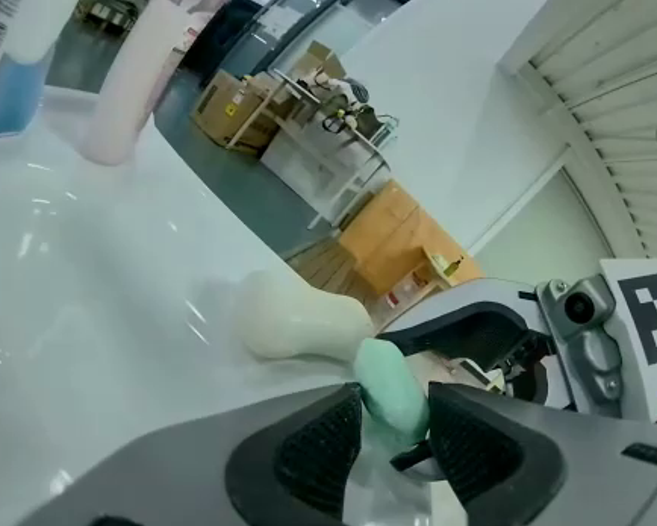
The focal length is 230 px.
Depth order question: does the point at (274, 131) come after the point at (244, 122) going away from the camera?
yep
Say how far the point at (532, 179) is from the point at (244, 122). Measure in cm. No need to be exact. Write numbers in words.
two hundred sixty-eight centimetres
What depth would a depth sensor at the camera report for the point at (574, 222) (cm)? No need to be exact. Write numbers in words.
one hundred sixty-one centimetres
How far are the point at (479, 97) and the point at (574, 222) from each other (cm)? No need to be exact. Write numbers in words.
one hundred seventy-six centimetres
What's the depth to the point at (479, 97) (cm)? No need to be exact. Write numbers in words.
one hundred sixty centimetres
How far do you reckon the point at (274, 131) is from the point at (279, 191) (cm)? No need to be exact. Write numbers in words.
sixty-eight centimetres
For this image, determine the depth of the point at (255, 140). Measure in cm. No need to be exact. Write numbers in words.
two hundred centimetres
